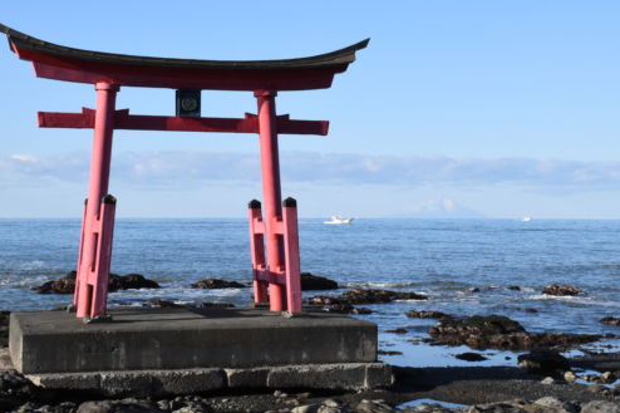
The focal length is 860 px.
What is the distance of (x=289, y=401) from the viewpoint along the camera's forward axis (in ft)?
33.0

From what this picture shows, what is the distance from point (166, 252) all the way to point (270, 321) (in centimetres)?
4961

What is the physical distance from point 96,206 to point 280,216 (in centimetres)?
248

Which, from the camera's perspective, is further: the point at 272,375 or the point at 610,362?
the point at 610,362

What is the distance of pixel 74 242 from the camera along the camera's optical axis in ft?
258

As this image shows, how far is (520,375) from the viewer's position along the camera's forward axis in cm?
1233

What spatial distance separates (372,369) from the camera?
35.3ft

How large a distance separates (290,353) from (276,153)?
2878mm

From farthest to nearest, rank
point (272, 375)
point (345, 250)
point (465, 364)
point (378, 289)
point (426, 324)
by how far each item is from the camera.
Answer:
1. point (345, 250)
2. point (378, 289)
3. point (426, 324)
4. point (465, 364)
5. point (272, 375)

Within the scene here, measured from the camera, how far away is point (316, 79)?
12.2 metres

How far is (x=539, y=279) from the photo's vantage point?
3821 cm

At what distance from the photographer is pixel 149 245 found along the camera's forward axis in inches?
2821

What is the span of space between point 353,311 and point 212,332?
1272cm

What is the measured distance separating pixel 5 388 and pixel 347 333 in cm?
402

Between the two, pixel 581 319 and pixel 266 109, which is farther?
pixel 581 319

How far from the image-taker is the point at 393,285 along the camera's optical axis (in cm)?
3323

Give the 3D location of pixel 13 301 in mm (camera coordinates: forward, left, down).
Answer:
(25603, 8767, 2813)

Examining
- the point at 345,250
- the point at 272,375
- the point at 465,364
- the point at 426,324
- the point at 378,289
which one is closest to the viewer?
the point at 272,375

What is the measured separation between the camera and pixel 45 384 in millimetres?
9728

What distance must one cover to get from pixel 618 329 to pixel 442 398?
35.7 feet

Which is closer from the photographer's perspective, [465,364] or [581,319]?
[465,364]

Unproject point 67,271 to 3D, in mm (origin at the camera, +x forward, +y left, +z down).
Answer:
(39078, 10964, 2941)

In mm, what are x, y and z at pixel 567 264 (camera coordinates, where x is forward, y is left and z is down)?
(50048, -14955, 3343)
